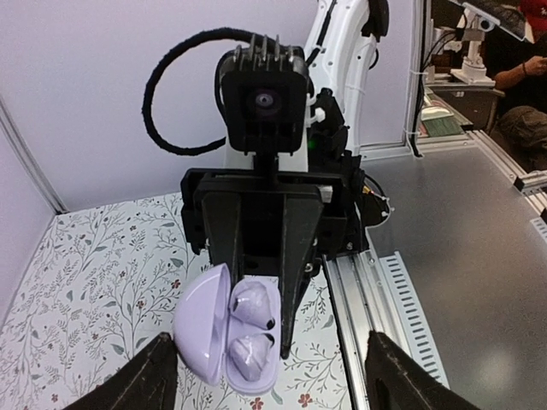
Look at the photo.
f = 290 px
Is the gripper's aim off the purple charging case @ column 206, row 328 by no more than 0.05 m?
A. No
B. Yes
B

